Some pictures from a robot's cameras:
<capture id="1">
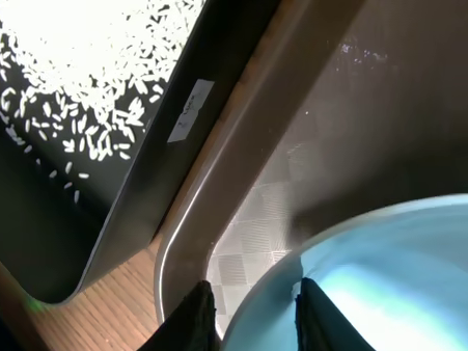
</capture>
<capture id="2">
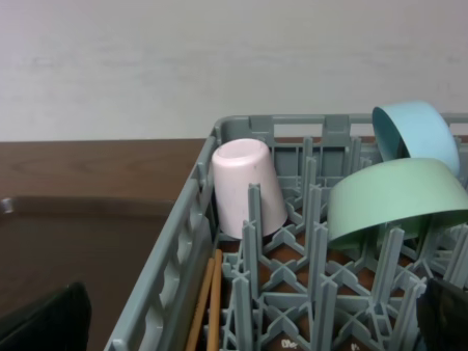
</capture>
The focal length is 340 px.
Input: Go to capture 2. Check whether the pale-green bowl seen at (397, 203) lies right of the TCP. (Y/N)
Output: Y
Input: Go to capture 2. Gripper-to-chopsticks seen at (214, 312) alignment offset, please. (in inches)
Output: 1.1 inches left, 5.1 inches down
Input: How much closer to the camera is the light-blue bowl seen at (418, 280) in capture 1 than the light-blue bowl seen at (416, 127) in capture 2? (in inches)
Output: 8.7 inches
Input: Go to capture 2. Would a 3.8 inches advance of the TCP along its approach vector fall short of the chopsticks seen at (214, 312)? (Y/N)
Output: Y
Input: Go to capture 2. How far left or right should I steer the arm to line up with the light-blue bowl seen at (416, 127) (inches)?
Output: 6.3 inches right
